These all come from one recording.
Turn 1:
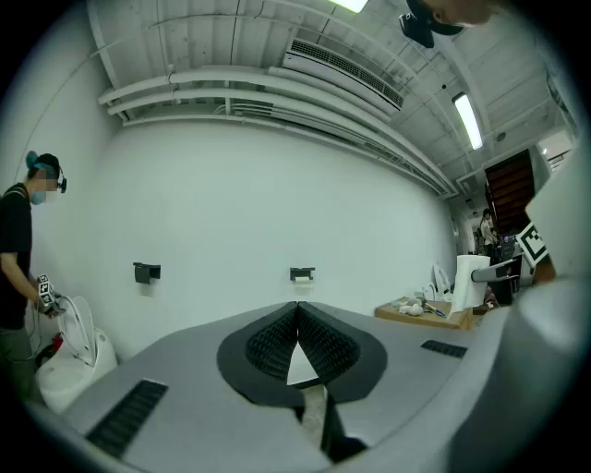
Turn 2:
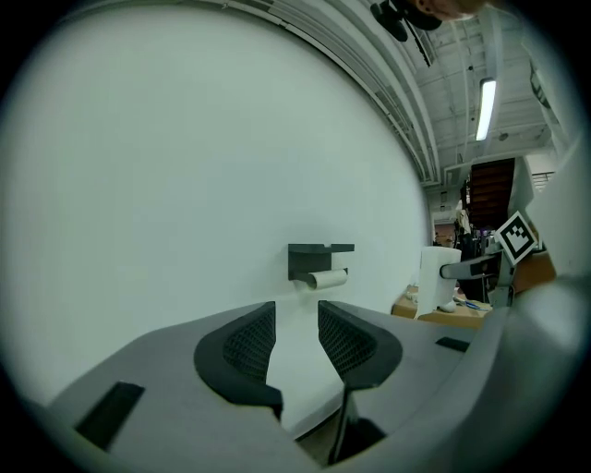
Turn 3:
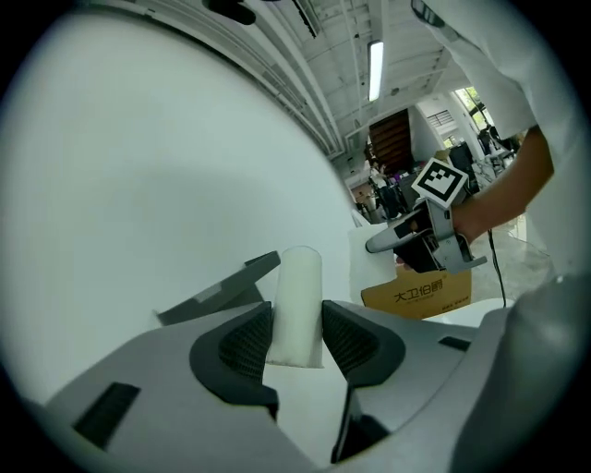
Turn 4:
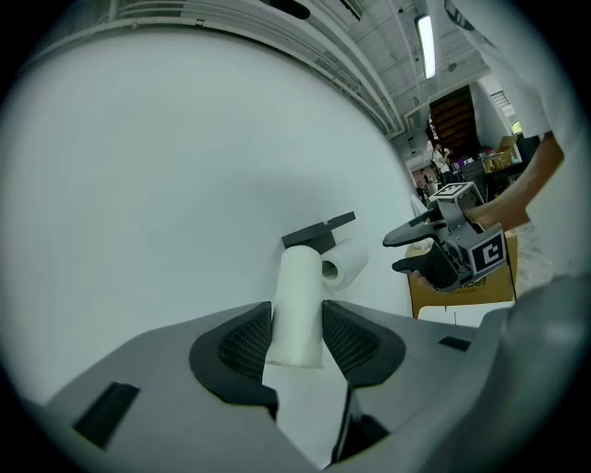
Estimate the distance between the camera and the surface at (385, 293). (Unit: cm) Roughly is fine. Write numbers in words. fifty-eight centimetres
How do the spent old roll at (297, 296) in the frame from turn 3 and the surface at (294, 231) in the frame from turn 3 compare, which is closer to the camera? the spent old roll at (297, 296) in the frame from turn 3
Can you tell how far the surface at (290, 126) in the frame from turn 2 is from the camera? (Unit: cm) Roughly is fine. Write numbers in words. forty centimetres
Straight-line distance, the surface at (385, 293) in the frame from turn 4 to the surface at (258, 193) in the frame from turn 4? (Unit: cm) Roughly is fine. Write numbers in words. seventy centimetres
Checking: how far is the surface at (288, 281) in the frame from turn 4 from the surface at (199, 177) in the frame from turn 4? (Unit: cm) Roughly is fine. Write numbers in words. twenty-six centimetres
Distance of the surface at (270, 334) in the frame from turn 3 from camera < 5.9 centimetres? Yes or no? no
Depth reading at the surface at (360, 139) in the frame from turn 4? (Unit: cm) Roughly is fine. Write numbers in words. ninety-six centimetres
